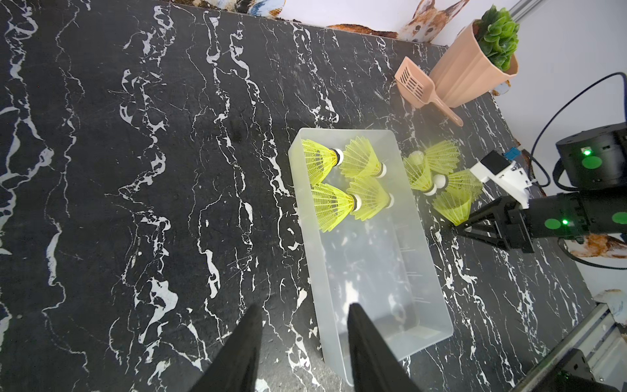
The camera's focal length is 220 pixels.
In this wrist-cam shot, is the pinched shuttlecock seen at column 360, row 165 on the left or the right side of the fingers?
Right.

Under 60 cm from my fingertips to the frosted translucent storage box seen at column 369, row 260?
Yes.

In this picture, how far from the camera is the pinched shuttlecock seen at column 360, row 165?
33.8 cm.

